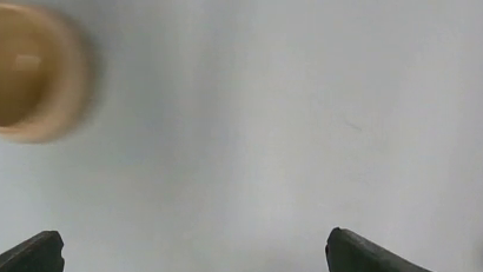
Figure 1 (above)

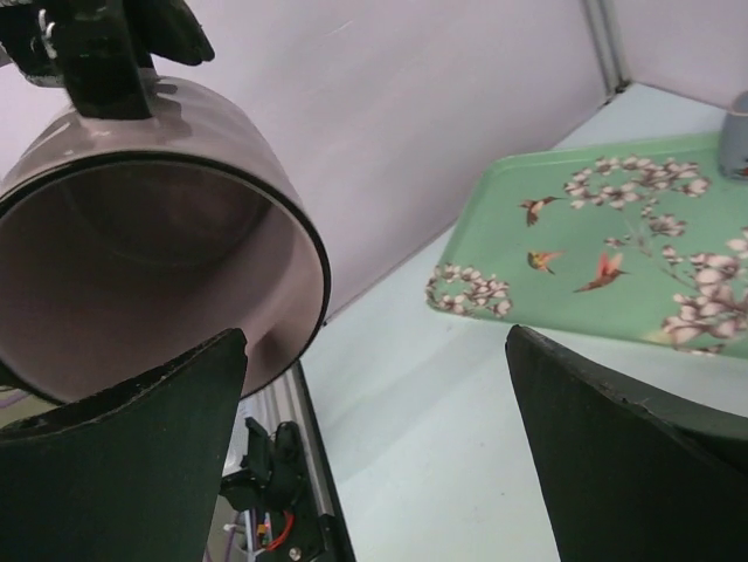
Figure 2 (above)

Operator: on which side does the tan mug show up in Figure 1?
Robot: left
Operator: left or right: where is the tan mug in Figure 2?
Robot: left
